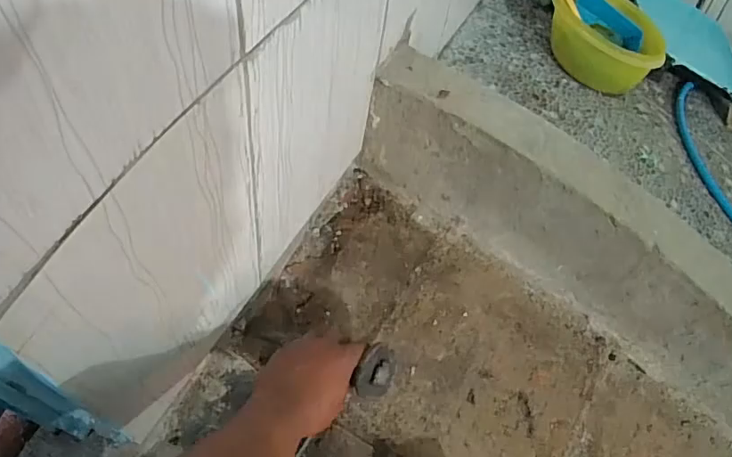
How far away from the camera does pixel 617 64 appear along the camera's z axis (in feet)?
2.705

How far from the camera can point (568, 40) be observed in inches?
33.86

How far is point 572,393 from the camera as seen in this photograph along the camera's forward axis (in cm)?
69.5

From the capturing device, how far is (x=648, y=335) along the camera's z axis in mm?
689

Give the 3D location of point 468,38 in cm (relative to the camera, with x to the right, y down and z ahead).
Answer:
(19.8, -34.6, 95.2)

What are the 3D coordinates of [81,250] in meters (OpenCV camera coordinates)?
(-0.155, 0.008, 0.273)

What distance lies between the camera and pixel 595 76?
0.871 metres

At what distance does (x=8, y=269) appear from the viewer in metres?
0.223

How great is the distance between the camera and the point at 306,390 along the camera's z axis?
1.486ft

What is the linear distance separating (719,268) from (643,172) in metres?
0.292

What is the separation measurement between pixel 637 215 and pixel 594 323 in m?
0.201

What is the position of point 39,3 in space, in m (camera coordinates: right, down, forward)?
(-0.116, -0.093, 0.171)

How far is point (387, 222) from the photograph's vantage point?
79.3 centimetres

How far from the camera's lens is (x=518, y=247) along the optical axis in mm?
749
